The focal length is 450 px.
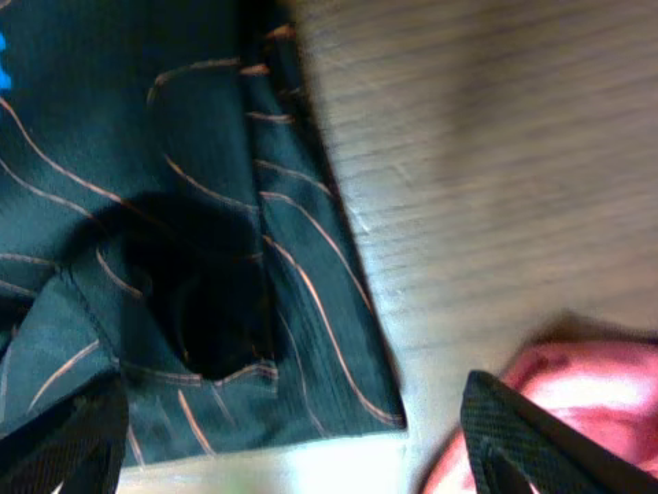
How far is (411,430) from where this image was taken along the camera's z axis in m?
0.18

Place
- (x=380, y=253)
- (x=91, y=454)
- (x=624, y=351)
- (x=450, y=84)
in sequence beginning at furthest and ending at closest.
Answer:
(x=624, y=351), (x=380, y=253), (x=450, y=84), (x=91, y=454)

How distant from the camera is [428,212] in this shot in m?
0.12

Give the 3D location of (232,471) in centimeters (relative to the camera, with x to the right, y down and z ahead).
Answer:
(-4.2, 9.6, 18.7)

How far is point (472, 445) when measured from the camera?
0.09m

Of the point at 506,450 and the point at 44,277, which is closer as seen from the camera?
the point at 506,450

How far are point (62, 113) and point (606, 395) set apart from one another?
17.7 cm

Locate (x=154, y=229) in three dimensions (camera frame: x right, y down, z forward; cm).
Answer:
(-4.6, -0.5, 11.4)

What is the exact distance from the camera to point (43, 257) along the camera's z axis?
116 mm

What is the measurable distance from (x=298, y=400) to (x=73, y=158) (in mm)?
103

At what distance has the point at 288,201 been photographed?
0.11 metres

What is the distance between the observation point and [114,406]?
8.5cm

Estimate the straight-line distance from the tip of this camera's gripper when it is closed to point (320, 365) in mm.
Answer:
51

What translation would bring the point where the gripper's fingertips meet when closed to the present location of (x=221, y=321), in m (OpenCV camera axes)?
(-0.024, -0.012, 0.036)

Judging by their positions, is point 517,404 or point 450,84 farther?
point 450,84

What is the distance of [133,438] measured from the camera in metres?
0.15

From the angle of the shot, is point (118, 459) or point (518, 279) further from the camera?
point (518, 279)

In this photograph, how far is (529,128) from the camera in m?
0.11

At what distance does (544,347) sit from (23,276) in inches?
6.31

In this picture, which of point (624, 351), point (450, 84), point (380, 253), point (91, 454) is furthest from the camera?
point (624, 351)

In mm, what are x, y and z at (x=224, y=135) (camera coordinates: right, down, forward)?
(-24, -26, 101)

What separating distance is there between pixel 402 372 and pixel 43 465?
0.383 feet

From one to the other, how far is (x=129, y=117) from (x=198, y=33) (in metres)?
0.03

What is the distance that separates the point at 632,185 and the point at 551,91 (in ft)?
0.12

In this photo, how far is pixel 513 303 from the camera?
141 millimetres

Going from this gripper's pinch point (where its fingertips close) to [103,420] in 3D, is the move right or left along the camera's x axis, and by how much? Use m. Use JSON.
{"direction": "left", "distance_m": 0.034}

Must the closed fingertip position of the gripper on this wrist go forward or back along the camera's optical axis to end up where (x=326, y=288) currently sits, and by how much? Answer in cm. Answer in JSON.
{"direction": "forward", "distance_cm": 3.6}
